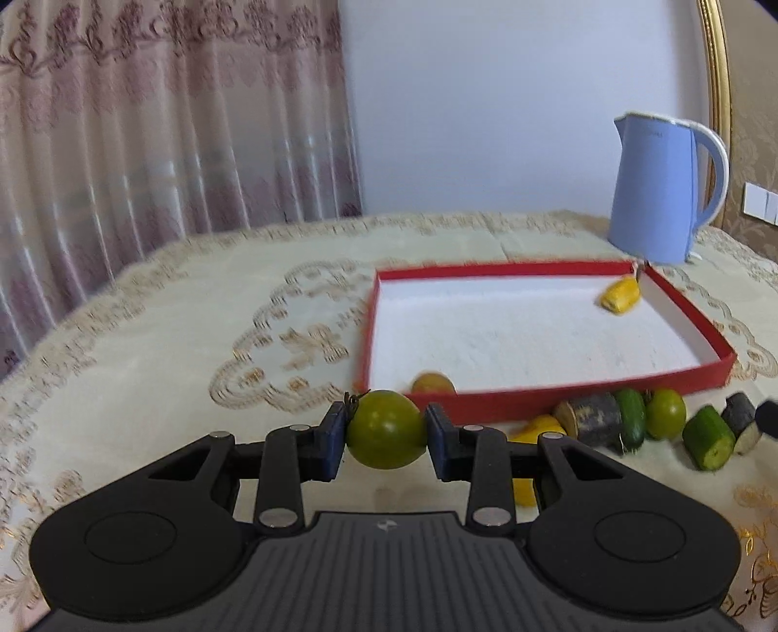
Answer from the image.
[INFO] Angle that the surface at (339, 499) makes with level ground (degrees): 0
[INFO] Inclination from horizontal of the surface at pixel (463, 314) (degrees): 1
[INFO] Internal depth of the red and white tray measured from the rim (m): 0.03
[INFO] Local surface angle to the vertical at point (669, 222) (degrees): 6
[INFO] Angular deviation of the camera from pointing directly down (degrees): 59
